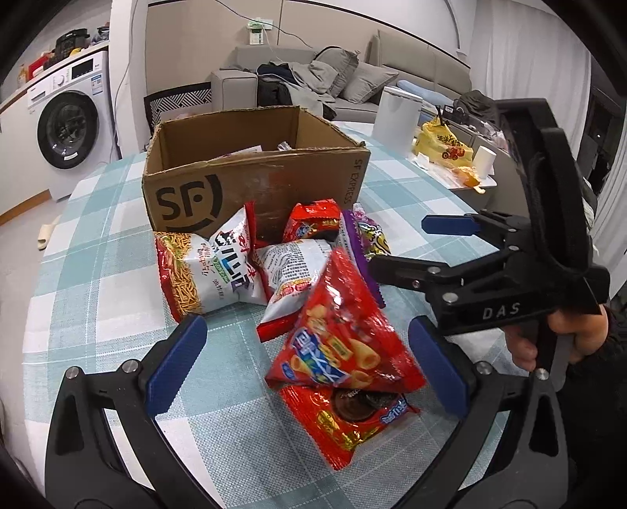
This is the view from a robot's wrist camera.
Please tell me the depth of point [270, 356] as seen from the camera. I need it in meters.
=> 0.179
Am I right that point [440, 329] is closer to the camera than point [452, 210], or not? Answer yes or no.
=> yes
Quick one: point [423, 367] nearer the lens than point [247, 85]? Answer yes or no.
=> yes
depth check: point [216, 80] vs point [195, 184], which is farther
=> point [216, 80]
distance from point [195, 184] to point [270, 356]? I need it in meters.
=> 0.151
